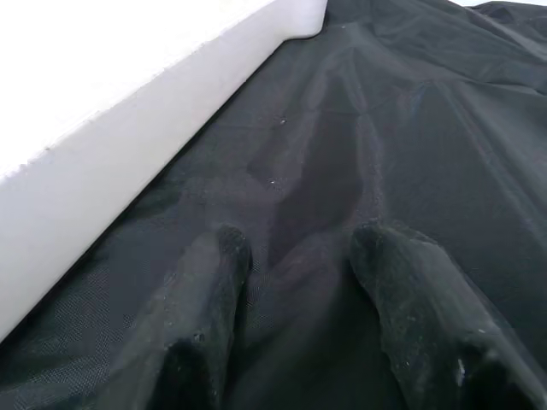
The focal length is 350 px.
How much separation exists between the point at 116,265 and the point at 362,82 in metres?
0.14

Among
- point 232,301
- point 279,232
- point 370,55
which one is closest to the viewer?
point 232,301

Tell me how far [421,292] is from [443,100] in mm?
126

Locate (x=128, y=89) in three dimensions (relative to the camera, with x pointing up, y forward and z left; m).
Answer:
(0.040, 0.125, 0.052)

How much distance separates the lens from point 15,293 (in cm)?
8.3

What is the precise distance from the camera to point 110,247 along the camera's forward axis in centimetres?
10.7

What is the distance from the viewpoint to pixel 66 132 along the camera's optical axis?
0.322 ft

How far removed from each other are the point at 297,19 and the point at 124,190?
0.17 meters

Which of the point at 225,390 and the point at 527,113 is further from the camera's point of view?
the point at 527,113

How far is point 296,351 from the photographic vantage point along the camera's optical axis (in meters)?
0.08

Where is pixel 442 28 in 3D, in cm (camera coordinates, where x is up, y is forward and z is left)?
(12.4, 24.7, -12.1)

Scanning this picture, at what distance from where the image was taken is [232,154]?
0.14 meters

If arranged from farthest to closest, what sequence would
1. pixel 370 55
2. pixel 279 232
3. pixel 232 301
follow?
pixel 370 55
pixel 279 232
pixel 232 301

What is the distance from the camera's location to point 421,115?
0.15 meters

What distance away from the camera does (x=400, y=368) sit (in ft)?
0.23

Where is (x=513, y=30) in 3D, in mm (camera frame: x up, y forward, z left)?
(124, 250, -173)

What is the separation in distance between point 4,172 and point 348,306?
0.09 metres

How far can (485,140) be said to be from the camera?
0.14m

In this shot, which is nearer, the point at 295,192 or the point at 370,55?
the point at 295,192

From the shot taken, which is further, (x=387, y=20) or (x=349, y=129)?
(x=387, y=20)

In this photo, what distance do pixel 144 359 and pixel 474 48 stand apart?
10.50 inches

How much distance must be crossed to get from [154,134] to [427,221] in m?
0.10

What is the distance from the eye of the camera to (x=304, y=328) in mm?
88
